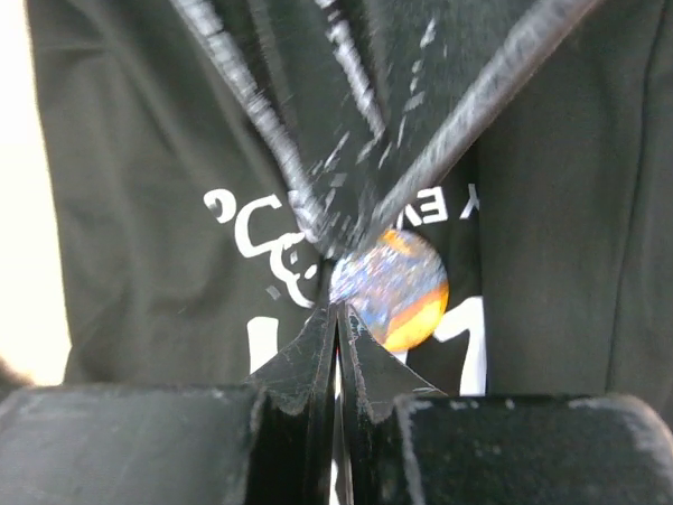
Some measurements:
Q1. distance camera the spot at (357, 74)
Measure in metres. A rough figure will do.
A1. 0.07 metres.

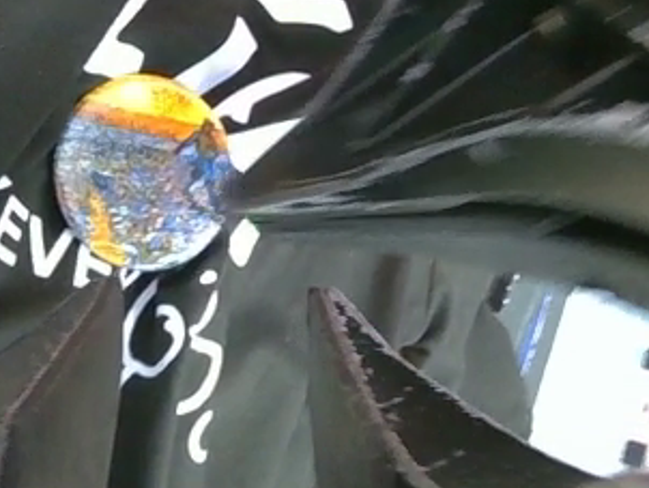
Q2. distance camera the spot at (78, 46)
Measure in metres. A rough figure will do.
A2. 0.16 metres.

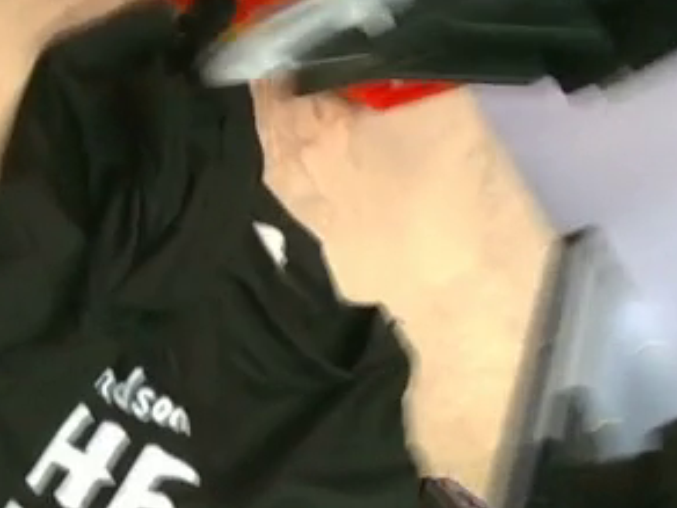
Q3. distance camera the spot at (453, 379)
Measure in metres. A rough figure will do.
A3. 0.62 metres.

